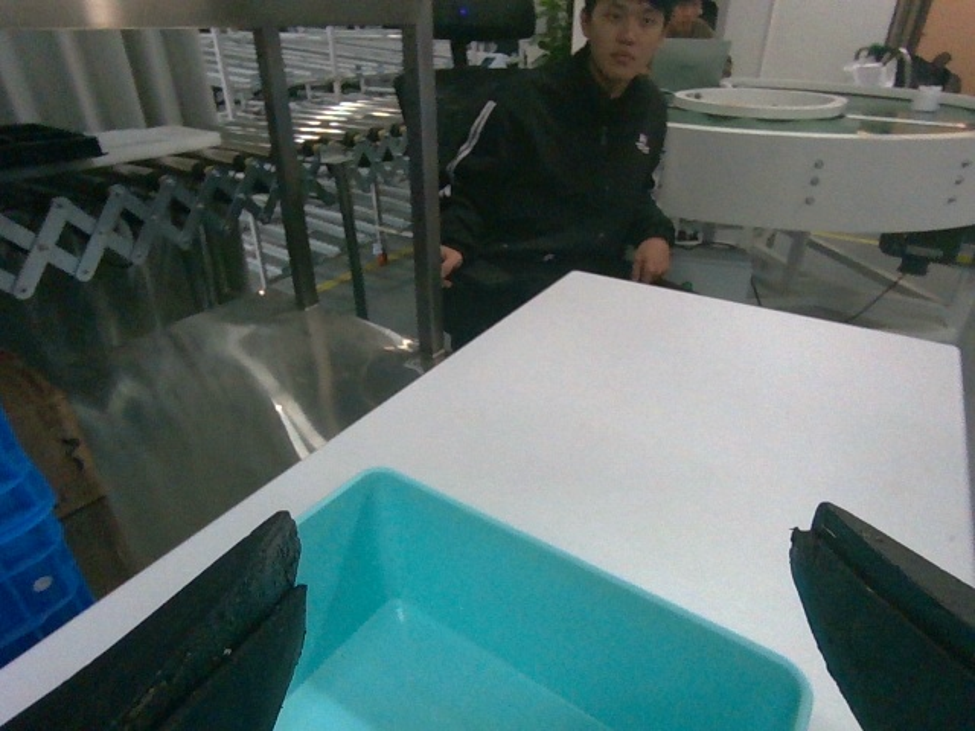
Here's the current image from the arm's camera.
fingertip move to the dark blue crate @ column 29, row 547 (centimetres; use signs: + is right and up and forward):
[-31.7, -22.8, +21.8]
